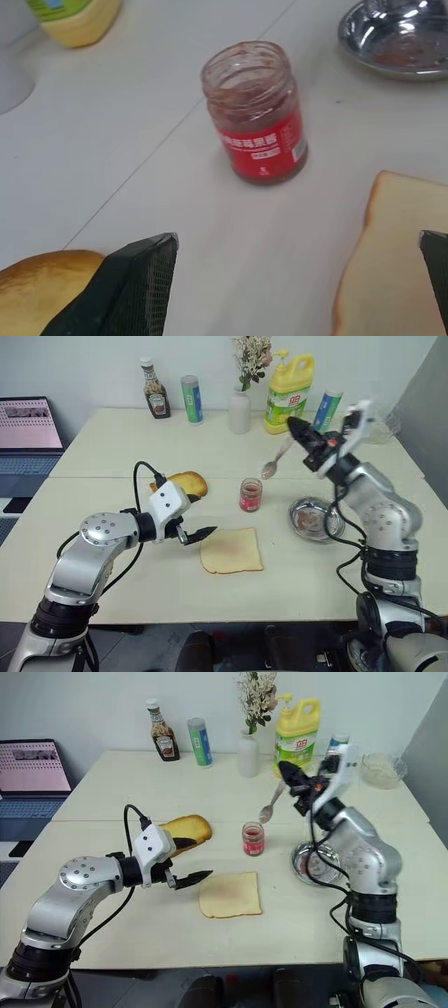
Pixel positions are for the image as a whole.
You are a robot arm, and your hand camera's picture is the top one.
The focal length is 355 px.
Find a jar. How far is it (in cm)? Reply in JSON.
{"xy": [257, 112], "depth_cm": 20.0}
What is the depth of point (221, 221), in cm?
24.1
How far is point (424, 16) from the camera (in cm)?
31.3
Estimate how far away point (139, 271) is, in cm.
7.4
